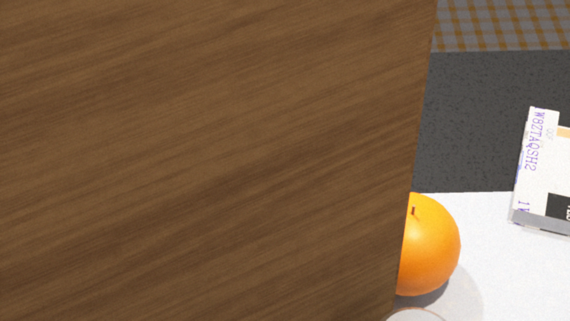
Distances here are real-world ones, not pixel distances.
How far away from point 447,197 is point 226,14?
451 mm

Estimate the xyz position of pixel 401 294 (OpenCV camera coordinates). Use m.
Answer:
(0.093, 0.106, 0.606)

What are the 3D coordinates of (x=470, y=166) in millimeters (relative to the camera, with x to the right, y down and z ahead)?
(177, 6, 727)

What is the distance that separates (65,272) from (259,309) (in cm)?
14.2

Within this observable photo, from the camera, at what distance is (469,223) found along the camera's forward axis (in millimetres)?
681

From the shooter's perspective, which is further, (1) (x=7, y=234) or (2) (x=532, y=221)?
(2) (x=532, y=221)

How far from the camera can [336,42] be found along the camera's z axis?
33.6 cm

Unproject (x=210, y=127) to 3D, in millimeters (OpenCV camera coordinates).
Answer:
(-33, -15, 332)

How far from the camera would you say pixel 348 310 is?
0.51 meters

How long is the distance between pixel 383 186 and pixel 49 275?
18.9 cm

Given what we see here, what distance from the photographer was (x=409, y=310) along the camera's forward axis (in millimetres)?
470

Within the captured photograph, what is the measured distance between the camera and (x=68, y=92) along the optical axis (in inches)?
11.13

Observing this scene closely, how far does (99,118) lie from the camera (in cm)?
29.8

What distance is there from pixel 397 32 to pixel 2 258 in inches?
7.90

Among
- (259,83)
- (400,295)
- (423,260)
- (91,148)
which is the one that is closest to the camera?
(91,148)

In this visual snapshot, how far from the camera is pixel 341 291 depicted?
1.609 feet

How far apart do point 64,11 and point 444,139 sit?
1.791 feet

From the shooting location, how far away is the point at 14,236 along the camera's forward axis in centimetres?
31.7

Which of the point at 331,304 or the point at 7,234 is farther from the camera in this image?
the point at 331,304

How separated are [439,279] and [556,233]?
14.3 centimetres

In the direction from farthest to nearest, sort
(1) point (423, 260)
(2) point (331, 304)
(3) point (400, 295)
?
(3) point (400, 295) > (1) point (423, 260) > (2) point (331, 304)

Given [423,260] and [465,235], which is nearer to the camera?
[423,260]

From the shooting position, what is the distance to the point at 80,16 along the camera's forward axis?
0.26 meters
